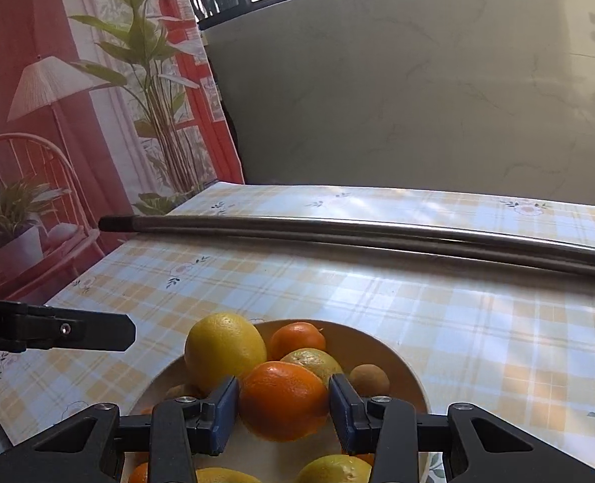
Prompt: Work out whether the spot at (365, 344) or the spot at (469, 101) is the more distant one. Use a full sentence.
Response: Between the spot at (469, 101) and the spot at (365, 344), the one that lies farther from the camera is the spot at (469, 101).

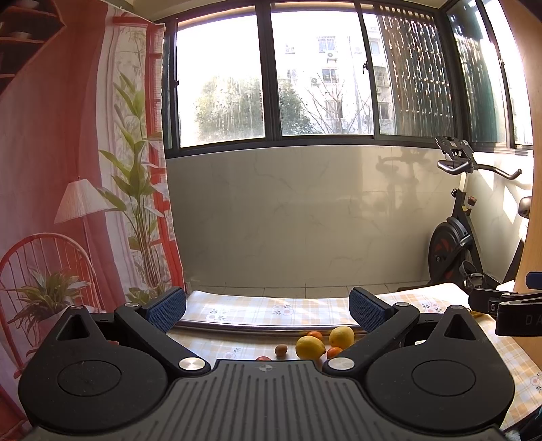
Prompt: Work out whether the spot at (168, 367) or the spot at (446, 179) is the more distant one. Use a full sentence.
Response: Between the spot at (446, 179) and the spot at (168, 367), the one that lies farther from the camera is the spot at (446, 179).

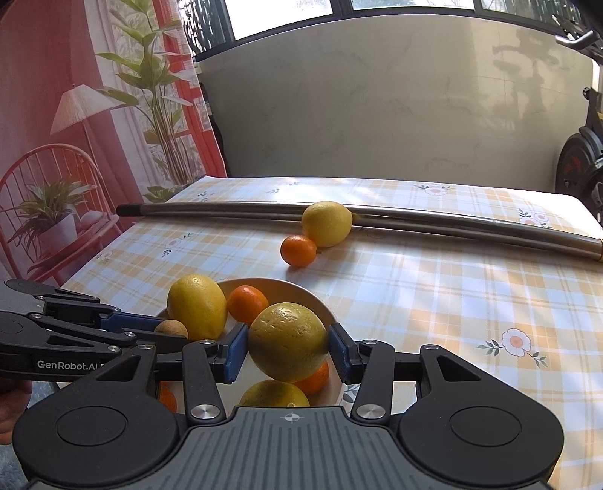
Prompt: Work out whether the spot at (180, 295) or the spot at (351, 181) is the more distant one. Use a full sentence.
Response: Between the spot at (351, 181) and the spot at (180, 295), the one that lies farther from the camera is the spot at (351, 181).

